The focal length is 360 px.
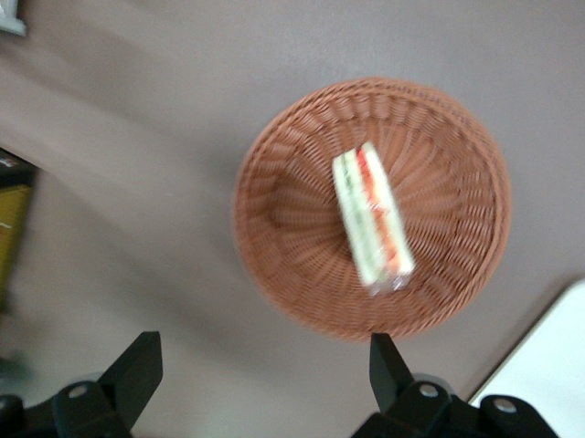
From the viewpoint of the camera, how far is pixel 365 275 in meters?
0.323

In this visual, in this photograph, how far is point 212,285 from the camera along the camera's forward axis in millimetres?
487

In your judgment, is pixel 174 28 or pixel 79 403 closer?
pixel 79 403

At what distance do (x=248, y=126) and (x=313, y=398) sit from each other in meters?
0.395

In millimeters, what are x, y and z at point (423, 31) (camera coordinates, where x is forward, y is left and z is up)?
(376, -137, 205)

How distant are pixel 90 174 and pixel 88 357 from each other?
0.288 metres

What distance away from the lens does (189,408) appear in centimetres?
55.1

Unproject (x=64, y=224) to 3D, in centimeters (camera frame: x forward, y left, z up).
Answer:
(48.4, 31.7, 0.0)

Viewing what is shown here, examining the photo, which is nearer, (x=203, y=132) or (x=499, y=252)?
(x=499, y=252)

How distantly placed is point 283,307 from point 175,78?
0.302 m

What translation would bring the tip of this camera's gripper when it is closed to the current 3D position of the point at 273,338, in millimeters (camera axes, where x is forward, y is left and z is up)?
(336, 18, -109)

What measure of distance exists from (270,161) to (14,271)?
42.2cm

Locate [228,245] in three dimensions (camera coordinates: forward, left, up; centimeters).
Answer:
(46.8, 8.8, -2.9)

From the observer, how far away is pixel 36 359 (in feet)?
1.822

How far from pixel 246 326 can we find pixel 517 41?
0.470 m

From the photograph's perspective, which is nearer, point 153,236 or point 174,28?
point 174,28

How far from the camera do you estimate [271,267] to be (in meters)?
0.432

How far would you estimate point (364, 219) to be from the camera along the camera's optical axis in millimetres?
343

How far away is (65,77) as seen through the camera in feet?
1.408

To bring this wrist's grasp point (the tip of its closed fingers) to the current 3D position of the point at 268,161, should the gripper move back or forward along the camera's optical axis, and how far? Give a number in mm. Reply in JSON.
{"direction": "forward", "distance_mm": 229}

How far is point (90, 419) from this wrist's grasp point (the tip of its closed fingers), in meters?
0.084

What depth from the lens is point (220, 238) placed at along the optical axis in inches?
18.37

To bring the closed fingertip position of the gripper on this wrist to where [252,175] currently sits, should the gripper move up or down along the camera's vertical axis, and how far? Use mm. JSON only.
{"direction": "up", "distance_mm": 105}

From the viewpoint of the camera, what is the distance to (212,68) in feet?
1.342

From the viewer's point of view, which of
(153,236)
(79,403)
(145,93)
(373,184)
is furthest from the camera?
(153,236)

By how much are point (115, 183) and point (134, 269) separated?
0.397ft

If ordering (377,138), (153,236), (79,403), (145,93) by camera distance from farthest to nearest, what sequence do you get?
(153,236), (145,93), (377,138), (79,403)
